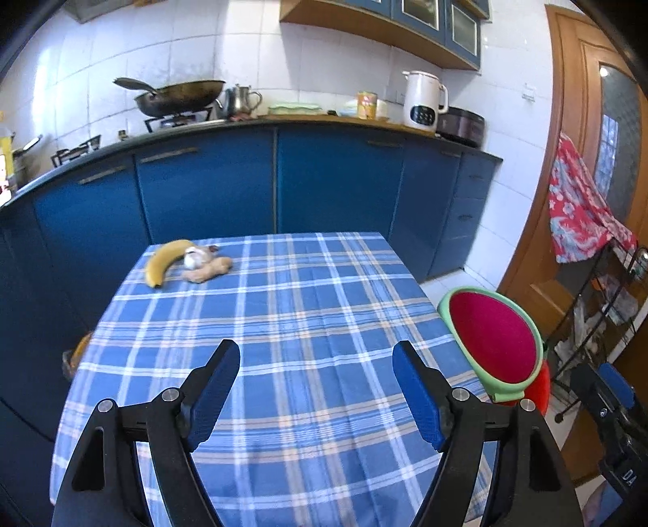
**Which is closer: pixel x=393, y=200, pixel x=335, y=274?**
The nearer one is pixel x=335, y=274.

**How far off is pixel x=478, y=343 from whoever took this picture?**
The depth is 49.4 cm.

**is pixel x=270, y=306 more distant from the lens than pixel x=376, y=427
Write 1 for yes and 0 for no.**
1

